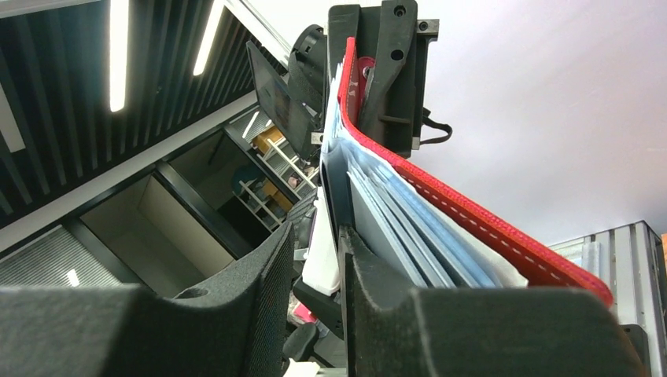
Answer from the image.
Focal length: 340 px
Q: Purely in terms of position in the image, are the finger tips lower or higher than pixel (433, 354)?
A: higher
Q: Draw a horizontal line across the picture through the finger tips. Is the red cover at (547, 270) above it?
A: no
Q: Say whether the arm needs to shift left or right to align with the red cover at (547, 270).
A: right
